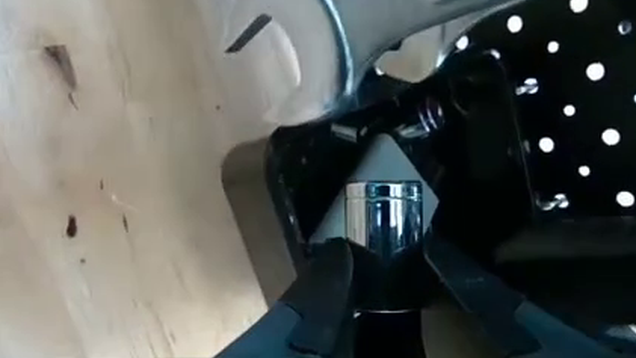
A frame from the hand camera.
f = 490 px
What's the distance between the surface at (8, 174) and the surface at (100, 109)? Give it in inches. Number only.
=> 1.6
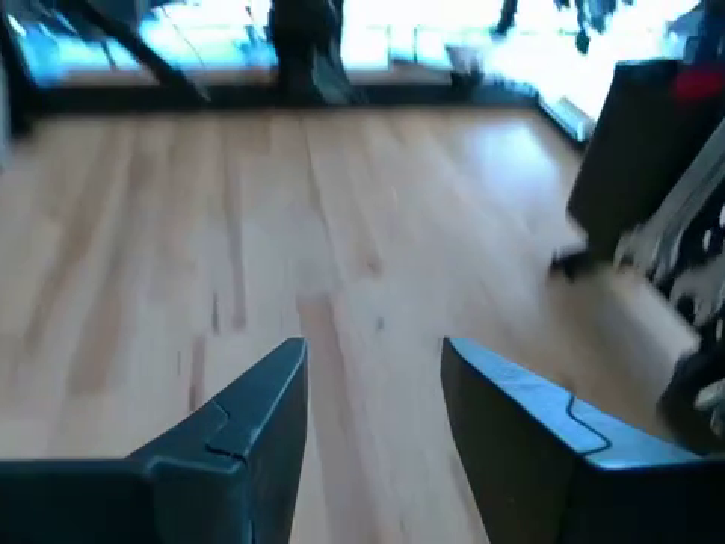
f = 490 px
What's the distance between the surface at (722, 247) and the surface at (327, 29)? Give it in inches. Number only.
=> 20.7
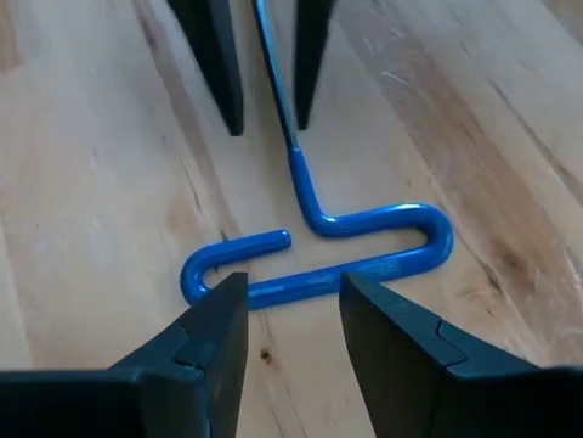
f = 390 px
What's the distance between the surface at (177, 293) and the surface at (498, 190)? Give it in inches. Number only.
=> 5.3
